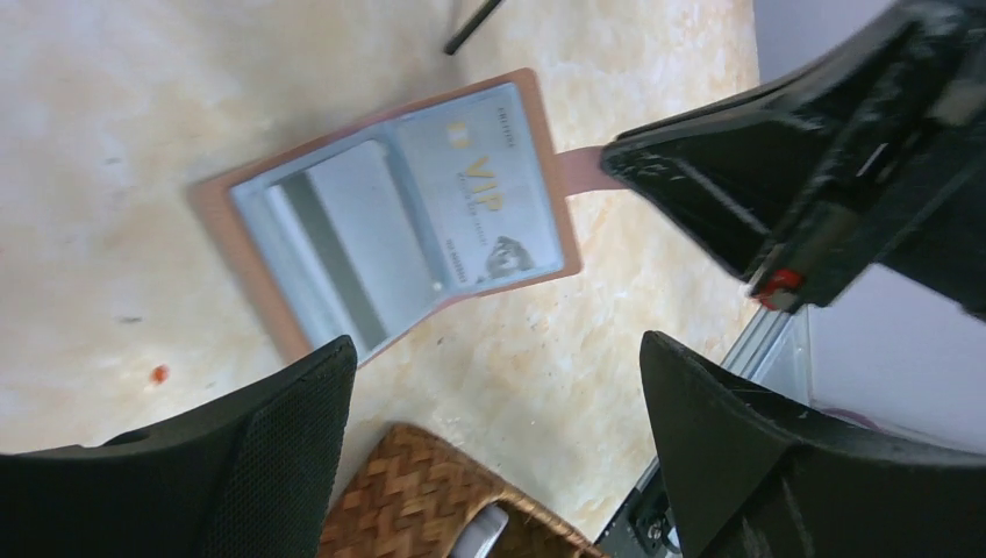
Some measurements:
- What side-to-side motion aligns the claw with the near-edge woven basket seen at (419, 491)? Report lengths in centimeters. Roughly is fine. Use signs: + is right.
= -4
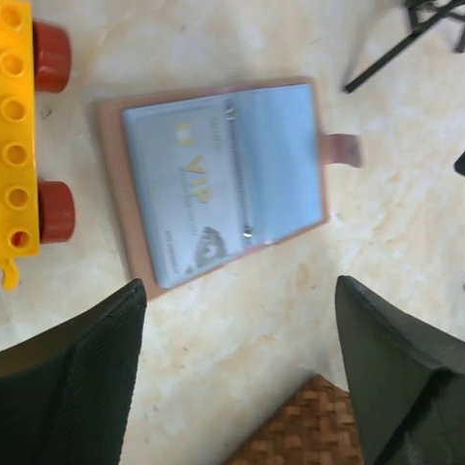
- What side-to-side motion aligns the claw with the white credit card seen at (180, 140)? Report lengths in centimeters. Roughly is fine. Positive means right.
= -3
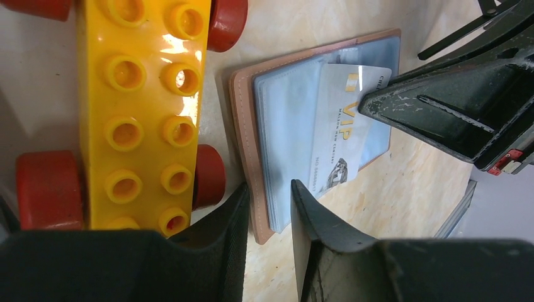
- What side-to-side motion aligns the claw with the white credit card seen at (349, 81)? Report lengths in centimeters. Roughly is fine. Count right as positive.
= 5
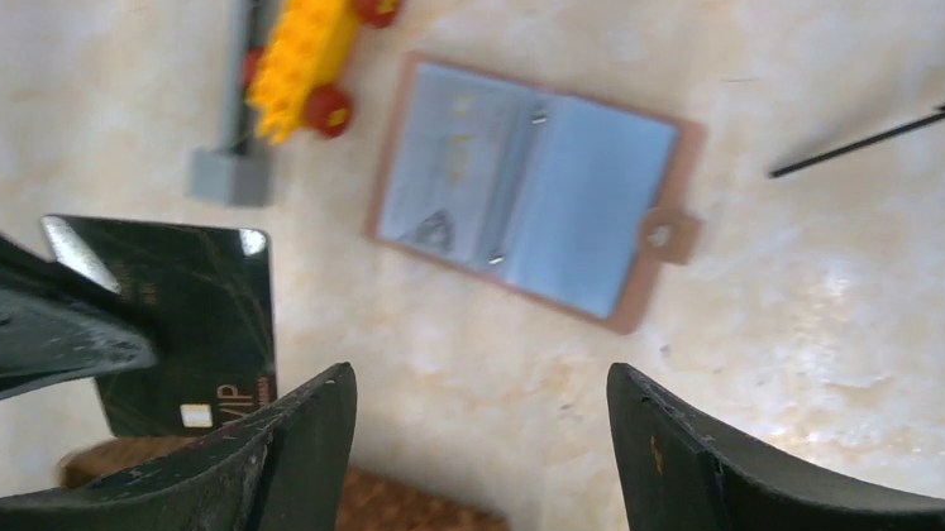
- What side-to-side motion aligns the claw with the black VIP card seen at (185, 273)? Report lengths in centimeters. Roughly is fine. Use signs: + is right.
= -9
